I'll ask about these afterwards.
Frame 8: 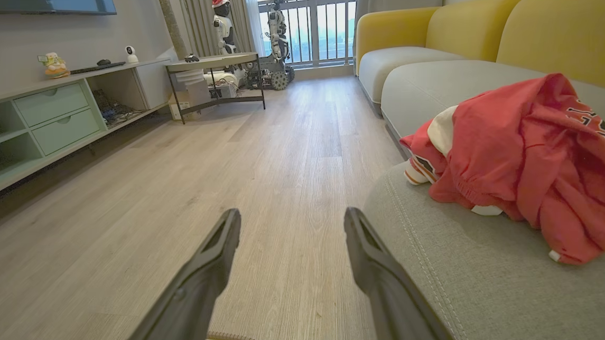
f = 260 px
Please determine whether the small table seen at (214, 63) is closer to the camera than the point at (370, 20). Yes
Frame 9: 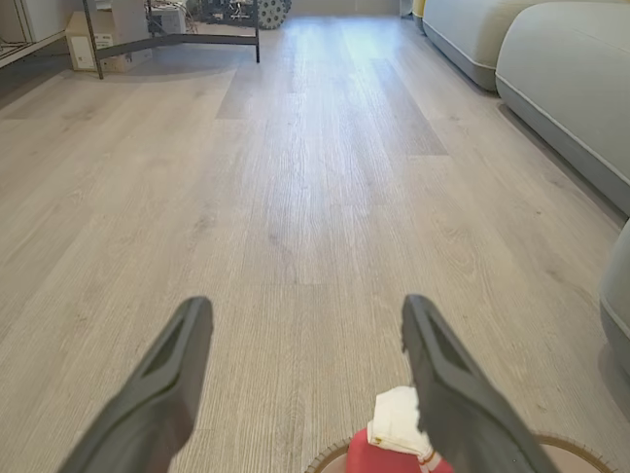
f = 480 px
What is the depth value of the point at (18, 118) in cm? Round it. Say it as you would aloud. One hundred sixty-three centimetres
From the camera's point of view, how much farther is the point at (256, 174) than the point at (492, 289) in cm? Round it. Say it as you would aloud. Forty centimetres
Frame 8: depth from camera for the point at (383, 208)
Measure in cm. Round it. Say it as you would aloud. Forty-two centimetres
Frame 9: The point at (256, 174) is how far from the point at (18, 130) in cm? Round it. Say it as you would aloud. Eighty-five centimetres
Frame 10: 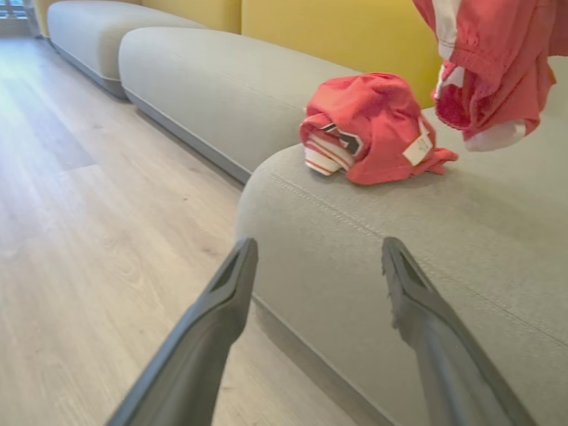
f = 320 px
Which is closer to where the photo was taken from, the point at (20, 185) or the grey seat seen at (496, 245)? The grey seat seen at (496, 245)
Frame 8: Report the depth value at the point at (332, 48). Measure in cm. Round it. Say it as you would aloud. Three hundred sixty centimetres
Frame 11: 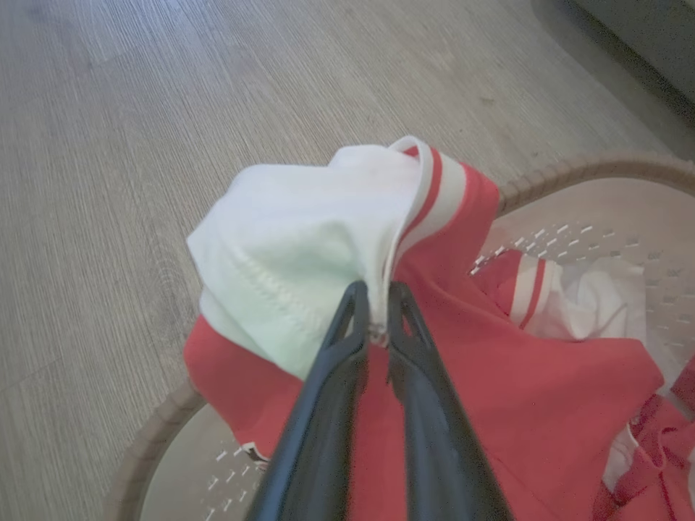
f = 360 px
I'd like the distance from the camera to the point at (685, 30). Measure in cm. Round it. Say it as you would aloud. Twenty-two centimetres
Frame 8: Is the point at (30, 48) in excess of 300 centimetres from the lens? No
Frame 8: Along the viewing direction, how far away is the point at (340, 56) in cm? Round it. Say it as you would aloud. Three hundred sixty-two centimetres
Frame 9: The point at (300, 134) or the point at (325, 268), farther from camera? The point at (300, 134)
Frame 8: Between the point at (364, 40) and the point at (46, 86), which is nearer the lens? The point at (46, 86)
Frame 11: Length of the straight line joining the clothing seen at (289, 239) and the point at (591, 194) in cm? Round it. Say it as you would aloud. Fourteen centimetres
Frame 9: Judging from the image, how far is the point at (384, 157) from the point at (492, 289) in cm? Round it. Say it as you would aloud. Sixty centimetres
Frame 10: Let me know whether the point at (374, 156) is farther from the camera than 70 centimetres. No
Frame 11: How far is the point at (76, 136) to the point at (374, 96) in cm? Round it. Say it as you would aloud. Thirty-two centimetres
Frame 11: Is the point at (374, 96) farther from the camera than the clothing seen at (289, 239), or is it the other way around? The point at (374, 96)
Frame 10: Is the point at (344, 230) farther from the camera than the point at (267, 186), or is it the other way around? The point at (267, 186)
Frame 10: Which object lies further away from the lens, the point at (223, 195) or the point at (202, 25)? The point at (202, 25)
